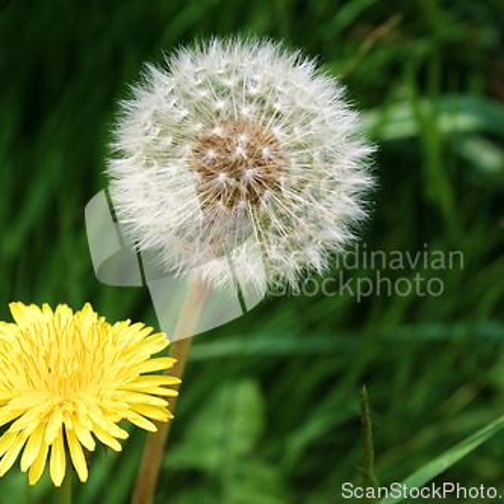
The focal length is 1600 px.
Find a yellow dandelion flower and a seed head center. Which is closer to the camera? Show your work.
Yellow dandelion flower: pixel (59, 385), depth ≈ 26.9 cm
Seed head center: pixel (236, 164), depth ≈ 30.0 cm
Compare the depths: 26.9 < 30.0
Closer: yellow dandelion flower
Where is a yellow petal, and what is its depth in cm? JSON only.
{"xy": [76, 454], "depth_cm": 26.0}
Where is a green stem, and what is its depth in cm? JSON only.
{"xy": [174, 371], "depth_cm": 29.1}
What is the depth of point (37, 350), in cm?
27.7
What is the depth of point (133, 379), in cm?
27.3
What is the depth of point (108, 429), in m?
0.26
